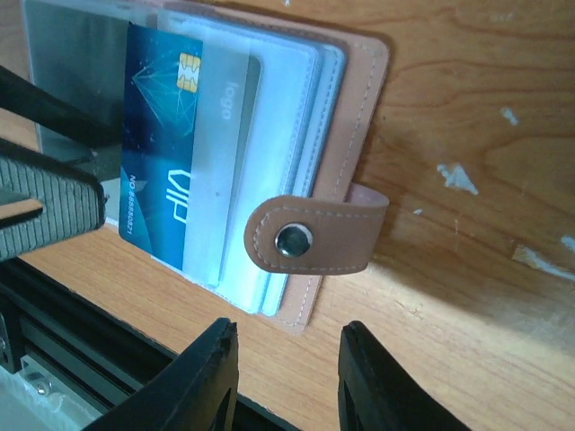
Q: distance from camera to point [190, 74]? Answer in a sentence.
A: The camera is 4.5 inches from point [190, 74].
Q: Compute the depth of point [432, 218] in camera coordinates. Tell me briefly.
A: Somewhere near 4.1 inches.
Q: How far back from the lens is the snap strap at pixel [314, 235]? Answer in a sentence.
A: Its depth is about 3.4 inches.
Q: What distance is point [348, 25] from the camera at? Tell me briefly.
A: 3.9 inches or so.
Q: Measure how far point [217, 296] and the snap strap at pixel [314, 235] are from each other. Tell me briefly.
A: About 3.3 inches apart.
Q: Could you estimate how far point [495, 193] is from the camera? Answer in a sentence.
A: The camera is 3.7 inches from point [495, 193].
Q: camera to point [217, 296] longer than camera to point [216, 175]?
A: Yes.
